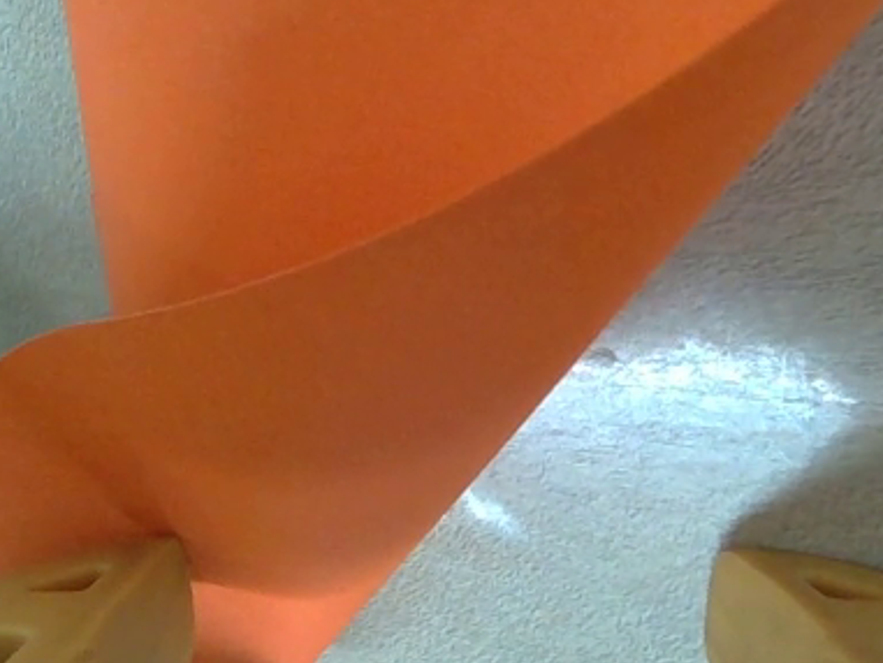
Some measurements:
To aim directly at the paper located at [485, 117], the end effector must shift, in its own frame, up.
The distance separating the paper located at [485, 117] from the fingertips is 0.048 metres.
